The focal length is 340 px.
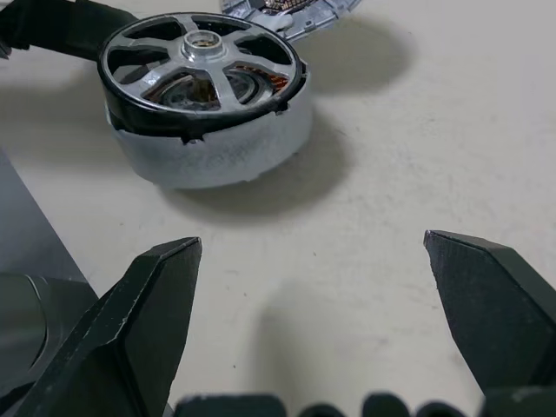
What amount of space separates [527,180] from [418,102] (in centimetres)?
6.6

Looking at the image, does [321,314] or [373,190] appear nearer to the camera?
[321,314]

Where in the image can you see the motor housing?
(213,151)

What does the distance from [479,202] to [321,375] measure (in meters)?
0.104

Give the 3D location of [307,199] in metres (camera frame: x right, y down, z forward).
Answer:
(0.015, -0.005, 0.158)

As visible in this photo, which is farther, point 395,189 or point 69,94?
point 69,94

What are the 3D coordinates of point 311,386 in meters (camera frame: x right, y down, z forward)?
(0.013, 0.061, 0.118)

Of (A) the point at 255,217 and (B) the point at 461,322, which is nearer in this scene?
(B) the point at 461,322

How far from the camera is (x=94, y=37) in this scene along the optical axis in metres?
0.157

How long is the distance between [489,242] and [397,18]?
0.651 feet

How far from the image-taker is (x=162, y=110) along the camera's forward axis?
118 millimetres

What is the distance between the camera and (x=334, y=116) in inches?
7.17

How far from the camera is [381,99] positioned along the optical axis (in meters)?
0.188

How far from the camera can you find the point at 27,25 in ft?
0.484

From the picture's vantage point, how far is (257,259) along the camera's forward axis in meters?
0.143

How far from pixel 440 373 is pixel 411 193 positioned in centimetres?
7.6

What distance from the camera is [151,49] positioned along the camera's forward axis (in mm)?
154

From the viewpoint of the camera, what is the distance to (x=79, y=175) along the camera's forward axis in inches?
6.51
